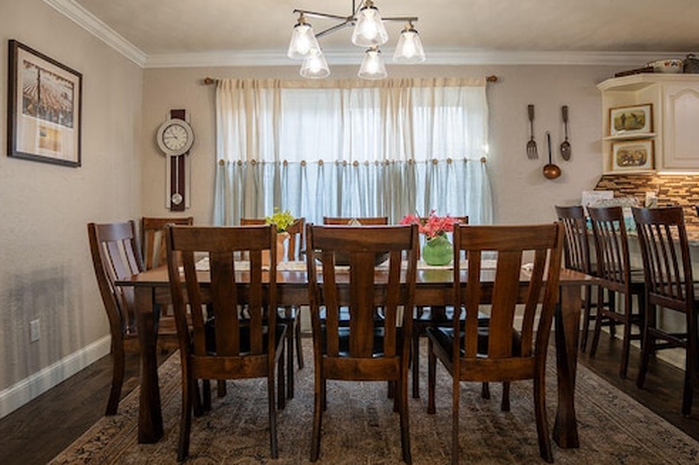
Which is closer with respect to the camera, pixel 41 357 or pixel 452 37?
pixel 41 357

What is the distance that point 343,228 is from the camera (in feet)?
5.84

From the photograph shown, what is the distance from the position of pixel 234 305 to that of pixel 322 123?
2.63 m

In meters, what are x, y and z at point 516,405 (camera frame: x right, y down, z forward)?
(0.88, 0.91, 2.56)

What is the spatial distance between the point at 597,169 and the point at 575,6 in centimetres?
163

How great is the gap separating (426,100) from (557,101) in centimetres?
119

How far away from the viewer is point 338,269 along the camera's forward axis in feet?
7.79

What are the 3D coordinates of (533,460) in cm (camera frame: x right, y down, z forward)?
(75, 93, 200)

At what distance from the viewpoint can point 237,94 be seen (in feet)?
13.7

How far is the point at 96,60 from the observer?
11.3 feet

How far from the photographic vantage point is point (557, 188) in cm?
430

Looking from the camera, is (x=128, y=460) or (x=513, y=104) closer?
(x=128, y=460)

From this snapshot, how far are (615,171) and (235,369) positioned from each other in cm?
379

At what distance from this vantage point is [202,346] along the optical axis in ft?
6.57

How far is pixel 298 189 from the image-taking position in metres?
4.20

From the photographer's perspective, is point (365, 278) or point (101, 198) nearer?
point (365, 278)

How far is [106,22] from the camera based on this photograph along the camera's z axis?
3.39 meters

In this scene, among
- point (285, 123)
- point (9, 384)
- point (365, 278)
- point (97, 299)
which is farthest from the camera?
point (285, 123)

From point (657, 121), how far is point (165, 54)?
4.27 m

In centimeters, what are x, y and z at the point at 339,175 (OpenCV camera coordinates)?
(-9, -51, 420)

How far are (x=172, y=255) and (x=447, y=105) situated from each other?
10.00 feet

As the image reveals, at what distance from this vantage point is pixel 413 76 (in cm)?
423

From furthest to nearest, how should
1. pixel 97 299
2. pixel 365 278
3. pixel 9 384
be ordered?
1. pixel 97 299
2. pixel 9 384
3. pixel 365 278
